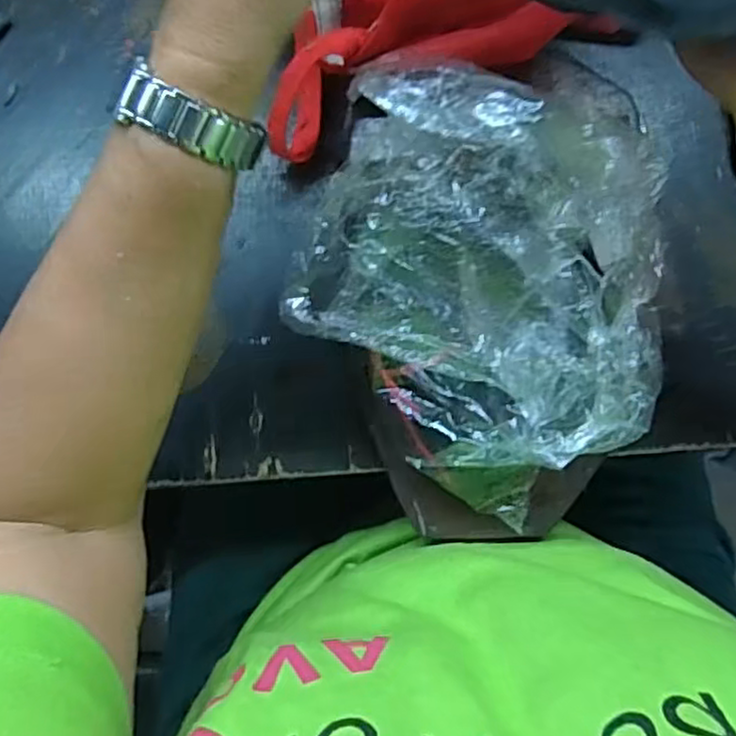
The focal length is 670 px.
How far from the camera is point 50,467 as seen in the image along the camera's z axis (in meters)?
0.247

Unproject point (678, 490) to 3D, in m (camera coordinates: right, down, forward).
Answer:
(0.209, 0.078, 0.492)

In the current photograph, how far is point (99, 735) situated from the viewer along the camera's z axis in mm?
226

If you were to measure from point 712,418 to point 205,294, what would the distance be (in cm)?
28.4

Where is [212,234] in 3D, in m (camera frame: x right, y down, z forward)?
(-0.060, -0.052, 0.247)

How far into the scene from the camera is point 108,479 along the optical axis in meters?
0.268

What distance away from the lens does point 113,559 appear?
276 millimetres

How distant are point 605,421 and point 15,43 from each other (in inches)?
15.88

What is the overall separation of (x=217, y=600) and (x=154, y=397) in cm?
25.6

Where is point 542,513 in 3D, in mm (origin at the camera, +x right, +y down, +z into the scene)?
(88, 71, 370)

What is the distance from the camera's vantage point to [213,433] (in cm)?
37.8

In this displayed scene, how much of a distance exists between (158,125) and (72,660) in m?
0.176

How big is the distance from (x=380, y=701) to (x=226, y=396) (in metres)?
0.185

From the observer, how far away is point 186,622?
48.2cm

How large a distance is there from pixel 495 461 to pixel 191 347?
14.3 centimetres

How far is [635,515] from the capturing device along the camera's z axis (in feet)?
1.584

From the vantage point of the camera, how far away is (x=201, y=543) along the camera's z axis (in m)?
0.492

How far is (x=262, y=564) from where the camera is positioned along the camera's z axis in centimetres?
47.8
